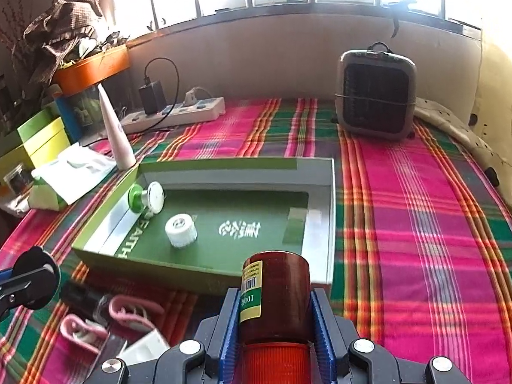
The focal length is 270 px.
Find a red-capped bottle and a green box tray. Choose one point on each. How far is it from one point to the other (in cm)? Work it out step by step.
Red-capped bottle: at (275, 320), depth ~ 9.5 cm
Green box tray: at (247, 206), depth ~ 27.1 cm
Offset across the image ~ 6.4 cm
Depth offset = 27.1 - 9.5 = 17.6 cm
Distance = sqrt(offset across the image**2 + depth offset**2) = sqrt(6.4**2 + 17.6**2) = 18.7 cm
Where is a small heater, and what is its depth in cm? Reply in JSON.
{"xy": [376, 83], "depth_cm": 30.7}
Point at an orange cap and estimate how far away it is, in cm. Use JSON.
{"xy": [269, 365], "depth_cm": 8.8}
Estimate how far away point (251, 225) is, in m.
0.25
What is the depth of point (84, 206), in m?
0.32
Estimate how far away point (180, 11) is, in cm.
47.7
